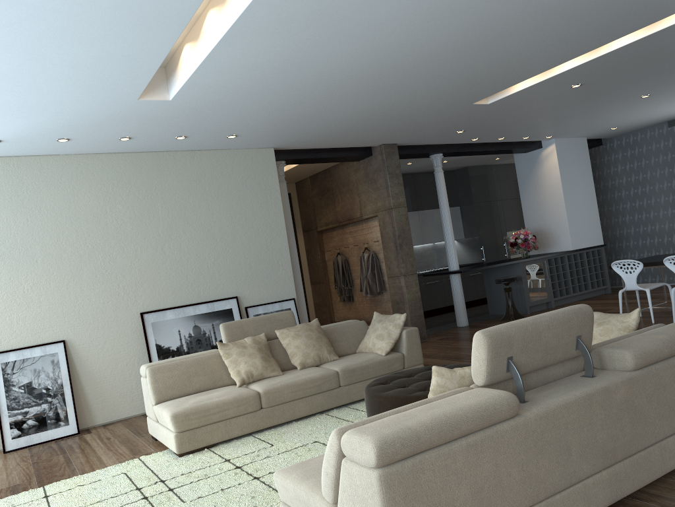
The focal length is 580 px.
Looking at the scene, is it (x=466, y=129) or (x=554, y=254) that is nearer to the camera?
(x=466, y=129)

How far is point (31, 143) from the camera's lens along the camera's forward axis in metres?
5.84

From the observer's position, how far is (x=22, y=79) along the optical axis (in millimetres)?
4198

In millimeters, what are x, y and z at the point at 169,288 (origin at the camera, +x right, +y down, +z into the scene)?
(-1984, 416, 6888)

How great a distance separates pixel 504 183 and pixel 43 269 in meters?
9.89

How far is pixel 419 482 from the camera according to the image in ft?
7.13

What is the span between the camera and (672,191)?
10.8 metres

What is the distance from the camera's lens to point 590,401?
2695 millimetres

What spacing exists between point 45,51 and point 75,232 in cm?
302

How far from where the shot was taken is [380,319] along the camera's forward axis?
612cm

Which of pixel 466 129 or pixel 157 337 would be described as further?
pixel 466 129

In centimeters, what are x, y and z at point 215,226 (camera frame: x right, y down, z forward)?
(-151, -33, 725)

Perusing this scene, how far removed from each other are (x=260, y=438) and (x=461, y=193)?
9158 mm

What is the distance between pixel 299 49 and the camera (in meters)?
4.45

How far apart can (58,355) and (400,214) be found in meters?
4.92

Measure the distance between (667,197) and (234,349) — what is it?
9113 millimetres

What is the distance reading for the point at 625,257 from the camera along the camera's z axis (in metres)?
11.7

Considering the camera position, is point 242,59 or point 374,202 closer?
point 242,59

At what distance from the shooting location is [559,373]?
3.00 metres

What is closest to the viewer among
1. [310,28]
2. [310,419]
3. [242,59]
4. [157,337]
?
[310,28]

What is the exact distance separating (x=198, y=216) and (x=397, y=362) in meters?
3.09

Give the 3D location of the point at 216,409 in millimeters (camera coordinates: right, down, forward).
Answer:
(-992, 1279, 4796)

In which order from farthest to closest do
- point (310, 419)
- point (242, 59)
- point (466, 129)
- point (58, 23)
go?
1. point (466, 129)
2. point (310, 419)
3. point (242, 59)
4. point (58, 23)
